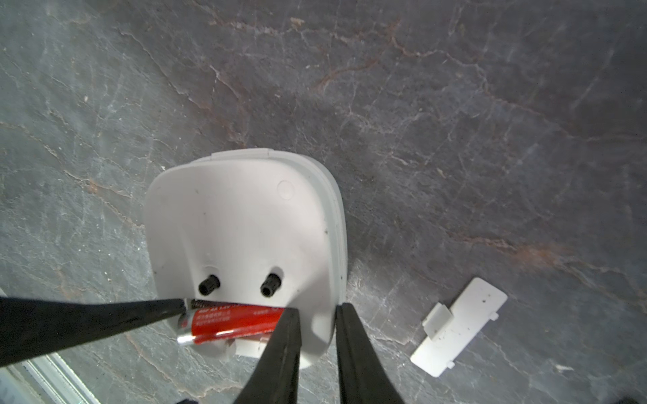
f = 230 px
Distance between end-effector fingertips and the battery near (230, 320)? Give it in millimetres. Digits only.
38

